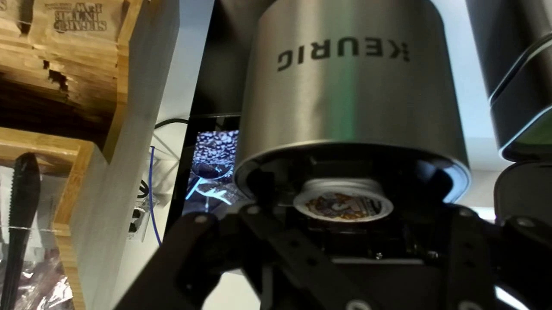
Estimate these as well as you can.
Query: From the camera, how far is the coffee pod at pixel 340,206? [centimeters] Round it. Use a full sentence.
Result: The z-distance from the camera to the coffee pod at pixel 340,206 is 17 cm.
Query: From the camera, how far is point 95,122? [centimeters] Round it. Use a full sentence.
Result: The z-distance from the camera to point 95,122 is 34 cm.
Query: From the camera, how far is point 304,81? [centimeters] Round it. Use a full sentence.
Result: The z-distance from the camera to point 304,81 is 13 cm.
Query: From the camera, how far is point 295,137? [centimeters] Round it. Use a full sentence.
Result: The z-distance from the camera to point 295,137 is 13 cm.
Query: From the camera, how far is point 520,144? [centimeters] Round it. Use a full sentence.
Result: The z-distance from the camera to point 520,144 is 27 cm.
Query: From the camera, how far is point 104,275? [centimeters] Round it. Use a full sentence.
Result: The z-distance from the camera to point 104,275 is 27 cm.
